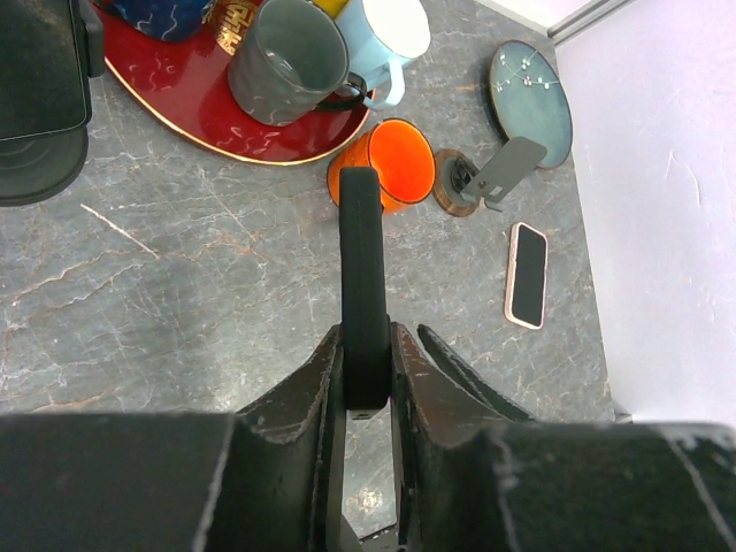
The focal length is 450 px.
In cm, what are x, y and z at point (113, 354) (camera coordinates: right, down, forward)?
(-20.4, 6.0, 34.9)

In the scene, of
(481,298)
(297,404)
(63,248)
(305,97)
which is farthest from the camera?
(481,298)

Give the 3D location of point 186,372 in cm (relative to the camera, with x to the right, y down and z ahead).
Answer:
(-15.9, 7.9, 37.9)

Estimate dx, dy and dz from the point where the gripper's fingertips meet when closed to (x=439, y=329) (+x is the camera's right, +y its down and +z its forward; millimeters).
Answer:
(82, 45, 408)

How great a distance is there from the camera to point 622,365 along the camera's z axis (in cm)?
79.4

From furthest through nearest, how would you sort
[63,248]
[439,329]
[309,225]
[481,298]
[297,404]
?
[481,298]
[439,329]
[309,225]
[63,248]
[297,404]

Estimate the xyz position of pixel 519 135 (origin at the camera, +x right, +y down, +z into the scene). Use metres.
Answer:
(0.227, -0.224, 0.704)

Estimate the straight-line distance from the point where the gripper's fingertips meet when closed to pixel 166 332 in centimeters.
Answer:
28.4

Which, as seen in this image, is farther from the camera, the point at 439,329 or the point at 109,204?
the point at 439,329

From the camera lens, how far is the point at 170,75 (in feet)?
1.319

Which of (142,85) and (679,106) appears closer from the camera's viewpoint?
(142,85)

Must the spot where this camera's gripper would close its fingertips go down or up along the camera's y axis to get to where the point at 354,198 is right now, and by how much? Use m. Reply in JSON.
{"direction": "up", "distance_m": 0.042}

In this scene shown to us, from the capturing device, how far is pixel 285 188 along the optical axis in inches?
18.11

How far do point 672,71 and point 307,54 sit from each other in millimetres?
626

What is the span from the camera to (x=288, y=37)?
0.423 m

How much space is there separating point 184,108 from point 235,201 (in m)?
0.093

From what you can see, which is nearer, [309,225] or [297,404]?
[297,404]

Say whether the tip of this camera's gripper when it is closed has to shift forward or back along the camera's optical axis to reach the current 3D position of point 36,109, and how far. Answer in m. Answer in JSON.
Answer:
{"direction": "forward", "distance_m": 0.072}

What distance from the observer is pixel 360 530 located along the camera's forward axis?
453 millimetres

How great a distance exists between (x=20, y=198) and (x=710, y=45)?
0.896 m

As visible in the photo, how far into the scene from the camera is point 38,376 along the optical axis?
0.320 m

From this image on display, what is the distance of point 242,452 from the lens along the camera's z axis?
1.50 inches

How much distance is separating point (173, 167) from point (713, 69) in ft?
2.554

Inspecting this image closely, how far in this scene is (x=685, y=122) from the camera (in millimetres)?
706

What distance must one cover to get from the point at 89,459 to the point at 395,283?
49.6cm

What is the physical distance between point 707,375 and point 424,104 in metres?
0.601

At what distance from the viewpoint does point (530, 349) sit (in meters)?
0.657
